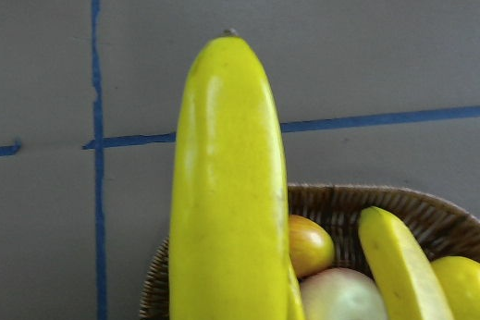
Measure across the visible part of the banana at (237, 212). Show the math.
Real size ≈ 3.8 cm
Edges: (171, 212), (287, 212)
Size in the image = 287 − 171 = 116 px
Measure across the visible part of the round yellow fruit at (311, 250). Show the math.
Real size ≈ 4.3 cm
Edges: (311, 220), (312, 274)
Size in the image = √((312 − 311)² + (274 − 220)²) = 54 px
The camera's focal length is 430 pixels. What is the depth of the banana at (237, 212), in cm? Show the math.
Distance from the camera = focal length × real size ÷ size in the image = 430 × 3.8 ÷ 116 = 14.1 cm
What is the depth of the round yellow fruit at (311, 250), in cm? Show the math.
Distance from the camera = focal length × real size ÷ size in the image = 430 × 4.3 ÷ 54 = 34.2 cm
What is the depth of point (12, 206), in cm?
44.3
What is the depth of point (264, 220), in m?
0.134
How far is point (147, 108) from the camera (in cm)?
43.8
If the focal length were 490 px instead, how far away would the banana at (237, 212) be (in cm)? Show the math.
Distance from the camera = focal length × real size ÷ size in the image = 490 × 3.8 ÷ 116 = 16.1 cm
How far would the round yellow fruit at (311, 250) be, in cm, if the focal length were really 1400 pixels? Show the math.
Distance from the camera = focal length × real size ÷ size in the image = 1400 × 4.3 ÷ 54 = 111.5 cm
